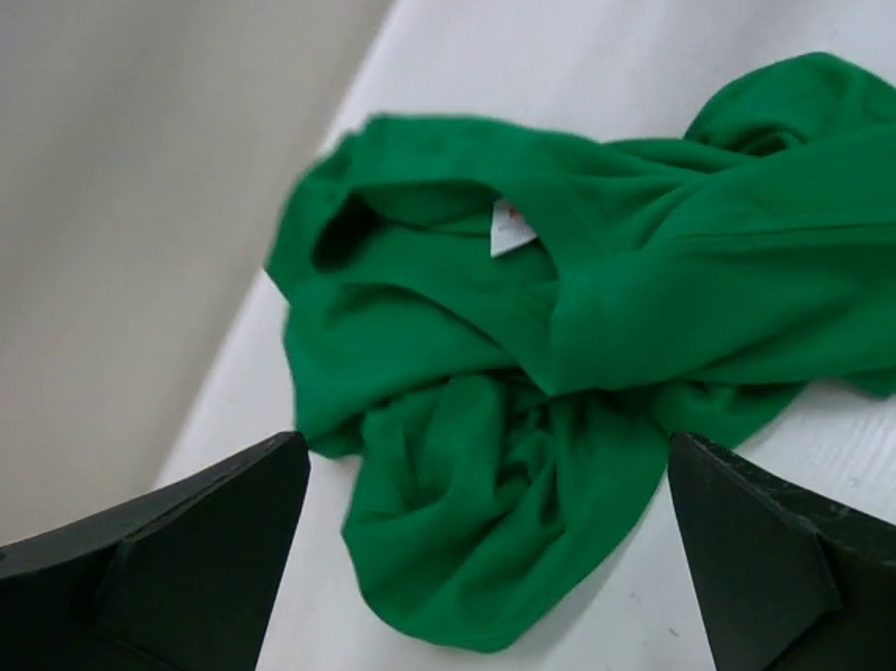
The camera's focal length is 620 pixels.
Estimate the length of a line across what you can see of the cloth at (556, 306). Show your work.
True size ≈ 32.5 cm
Edge pixels: (326, 455), (893, 89)
Apparent size = √((893 − 326)² + (455 − 89)²) = 675 px
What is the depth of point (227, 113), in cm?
54.8
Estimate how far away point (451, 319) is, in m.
0.290
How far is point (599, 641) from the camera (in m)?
0.244
